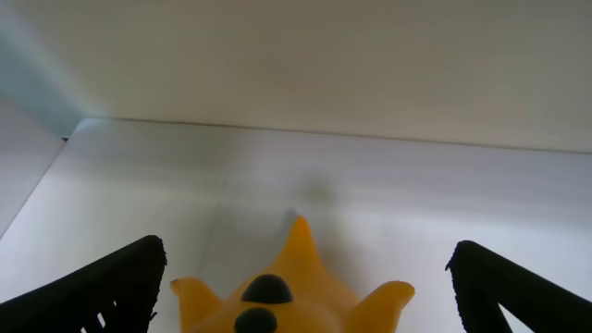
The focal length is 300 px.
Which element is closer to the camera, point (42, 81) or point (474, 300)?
point (474, 300)

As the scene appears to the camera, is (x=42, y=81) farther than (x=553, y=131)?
Yes

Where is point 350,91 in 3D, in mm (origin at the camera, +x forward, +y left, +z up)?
(195, -39, 50)

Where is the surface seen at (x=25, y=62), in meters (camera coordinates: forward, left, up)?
(0.224, 0.199, 0.079)

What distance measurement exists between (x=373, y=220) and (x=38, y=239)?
237mm

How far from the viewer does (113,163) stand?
24.3 centimetres

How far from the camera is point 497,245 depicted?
0.586ft

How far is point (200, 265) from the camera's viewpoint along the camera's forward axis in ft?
0.629

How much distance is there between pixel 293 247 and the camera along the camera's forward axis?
7.44 inches

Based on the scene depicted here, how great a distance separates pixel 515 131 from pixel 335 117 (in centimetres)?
12.0

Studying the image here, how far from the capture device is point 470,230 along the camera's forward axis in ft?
0.607

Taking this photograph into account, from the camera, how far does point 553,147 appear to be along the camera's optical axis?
0.205 m

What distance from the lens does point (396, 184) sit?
0.677ft

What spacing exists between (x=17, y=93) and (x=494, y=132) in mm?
349

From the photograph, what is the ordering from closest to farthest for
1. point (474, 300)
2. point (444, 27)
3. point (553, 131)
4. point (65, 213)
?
point (474, 300) → point (444, 27) → point (553, 131) → point (65, 213)

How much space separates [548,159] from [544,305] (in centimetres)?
18.9

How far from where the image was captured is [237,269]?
0.188 m
